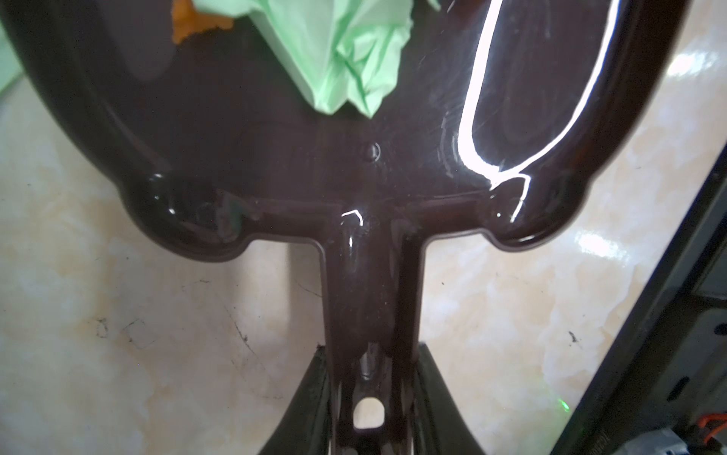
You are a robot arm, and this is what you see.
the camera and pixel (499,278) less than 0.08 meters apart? no
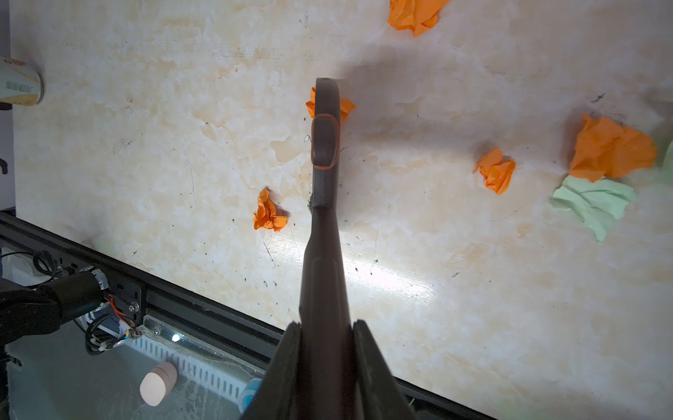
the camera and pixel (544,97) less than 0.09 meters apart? no
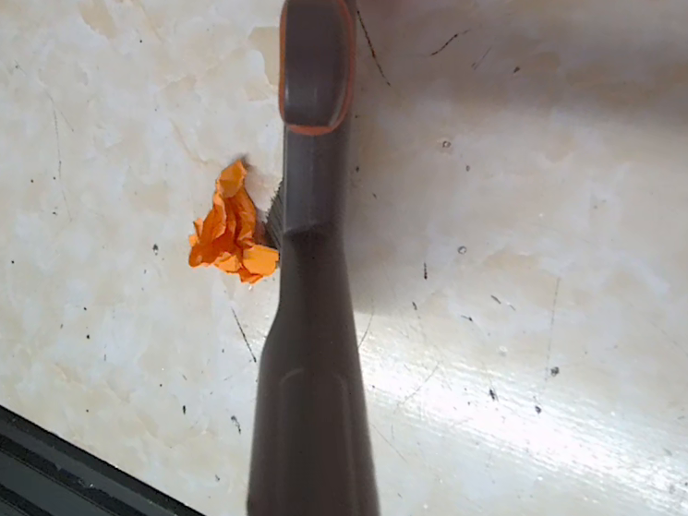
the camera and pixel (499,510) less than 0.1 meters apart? no
